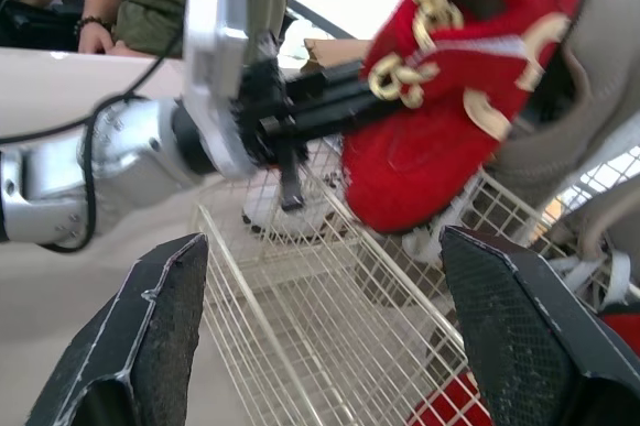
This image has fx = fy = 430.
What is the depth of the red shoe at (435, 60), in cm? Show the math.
True size ~ 6.8 cm
Opposite edges: (383, 28), (519, 111)
Apparent size = sqrt((519 - 383)**2 + (111 - 28)**2) = 159 px
Depth = focal length * true size / apparent size = 430 * 6.8 / 159 = 18.4 cm
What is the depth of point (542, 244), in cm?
21.8
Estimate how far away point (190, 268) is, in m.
0.090
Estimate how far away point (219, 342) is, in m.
0.321
